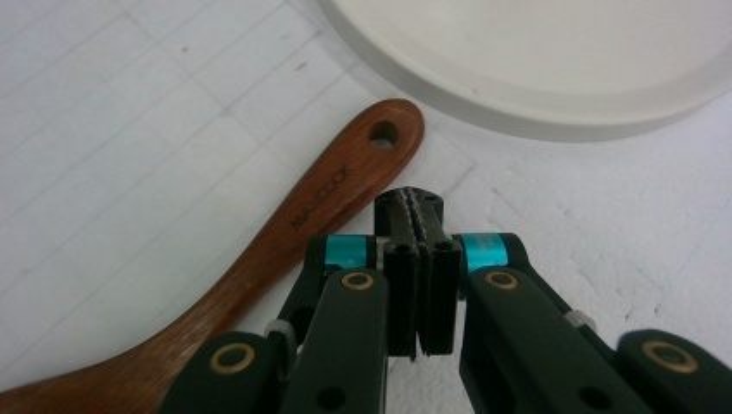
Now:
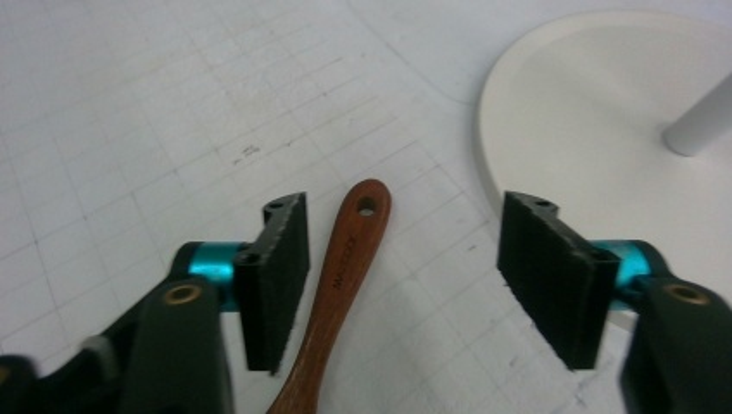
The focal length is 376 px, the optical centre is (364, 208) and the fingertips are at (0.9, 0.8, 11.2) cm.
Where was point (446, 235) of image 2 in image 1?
[267, 56]
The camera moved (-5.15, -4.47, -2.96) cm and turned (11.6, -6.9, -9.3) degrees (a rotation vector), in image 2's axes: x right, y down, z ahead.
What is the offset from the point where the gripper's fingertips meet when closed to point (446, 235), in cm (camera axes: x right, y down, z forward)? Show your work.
Same point in image 1: (267, 56)
Lens distortion: small
Corrected for the turn = (267, 56) rotated by (-11.6, 6.9, 9.3) degrees = (336, 132)
Disparity in x = 336 - 446 = -110 px
Pixels from centre = 336 - 364 = -28 px
Depth = (focal length * move right - pixels from centre * move ahead) / disparity = (376 * (-5.15) - (-28) * (-2.96)) / (-110) = (-1936.4 - 82.88) / (-110) = -2019.28 / (-110) = 18.4 cm
Right of the camera = (x - centre x) * depth / focal length = (446 - 364) * 18.4 / 376 = 4.0 cm
Down from the camera = (y - centre y) * depth / focal length = (235 - 208) * 18.4 / 376 = 1.3 cm
Offset = (right, down, depth) - fingertips = (4.0, 1.3, 18.4) - (0.9, 0.8, 11.2) = (3.1, 0.5, 7.2) cm
Would the fingertips close on that exact spot? no
